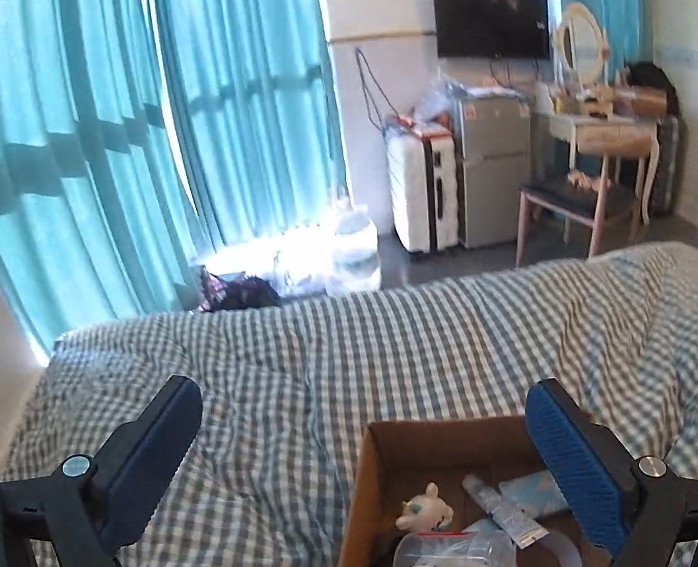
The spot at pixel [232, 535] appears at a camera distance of 0.33 m.
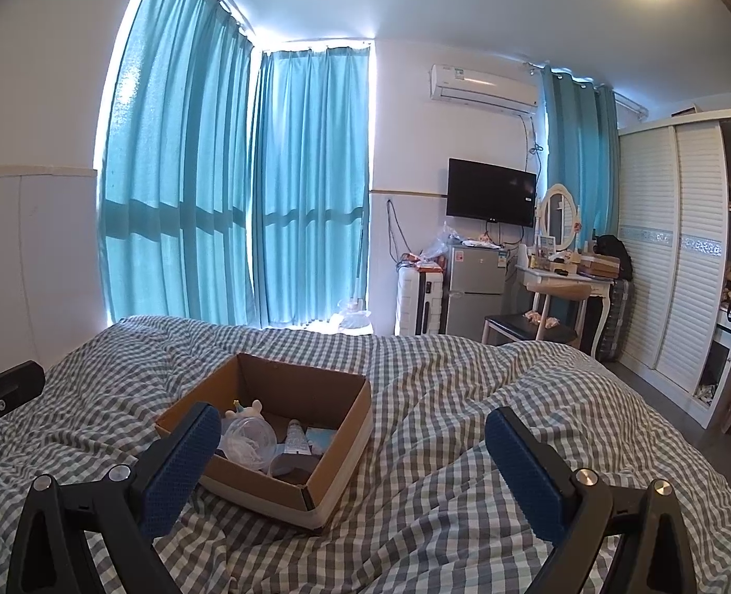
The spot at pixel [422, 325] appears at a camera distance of 2.12 m.
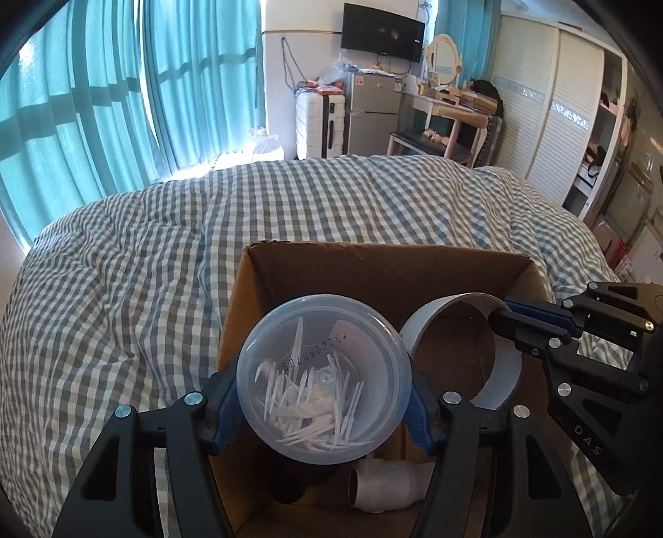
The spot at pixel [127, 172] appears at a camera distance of 1.07 m.
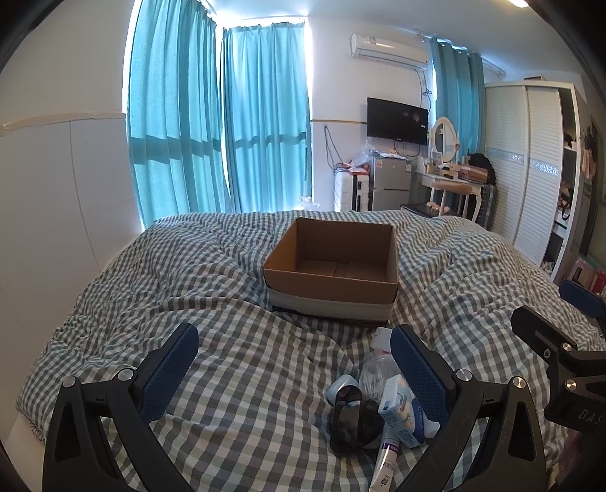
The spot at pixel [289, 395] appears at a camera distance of 0.23 m.
